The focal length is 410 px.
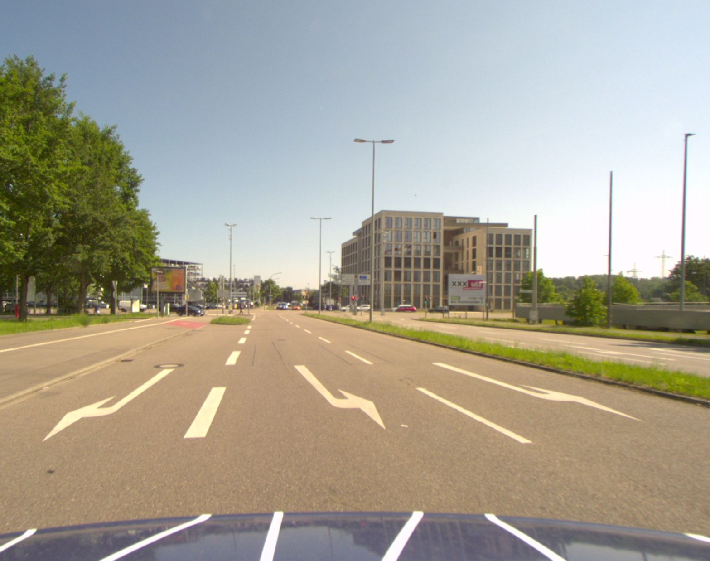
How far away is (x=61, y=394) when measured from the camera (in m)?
7.01

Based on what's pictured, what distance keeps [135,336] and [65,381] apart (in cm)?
1159

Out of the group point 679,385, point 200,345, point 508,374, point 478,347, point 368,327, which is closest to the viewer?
point 679,385

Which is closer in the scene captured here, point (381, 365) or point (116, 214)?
point (381, 365)

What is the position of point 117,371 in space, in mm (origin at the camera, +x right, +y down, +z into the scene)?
(-6163, 2346, 9600)

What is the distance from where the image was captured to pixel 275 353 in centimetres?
1381

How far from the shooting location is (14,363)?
9.37m

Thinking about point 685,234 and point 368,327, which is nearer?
point 368,327

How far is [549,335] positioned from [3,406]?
27.0m

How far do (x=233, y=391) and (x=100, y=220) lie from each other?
24.6m

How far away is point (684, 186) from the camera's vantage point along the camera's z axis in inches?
1397

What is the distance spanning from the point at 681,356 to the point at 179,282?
38642 millimetres

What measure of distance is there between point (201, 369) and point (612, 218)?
108 feet

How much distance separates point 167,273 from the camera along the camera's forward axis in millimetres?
40887

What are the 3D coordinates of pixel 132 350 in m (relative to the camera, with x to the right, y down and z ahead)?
(-7.99, 2.47, 13.41)

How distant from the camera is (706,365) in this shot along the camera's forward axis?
14069mm

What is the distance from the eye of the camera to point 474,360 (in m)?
12.4

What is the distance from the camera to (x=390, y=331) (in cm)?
2132

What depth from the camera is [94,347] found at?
539 inches

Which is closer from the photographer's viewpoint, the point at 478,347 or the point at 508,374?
the point at 508,374

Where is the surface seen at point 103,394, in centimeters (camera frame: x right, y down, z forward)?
(-487, 220, 711)

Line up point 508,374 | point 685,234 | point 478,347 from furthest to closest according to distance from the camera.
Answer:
point 685,234 → point 478,347 → point 508,374

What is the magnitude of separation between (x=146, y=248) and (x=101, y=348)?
33098mm
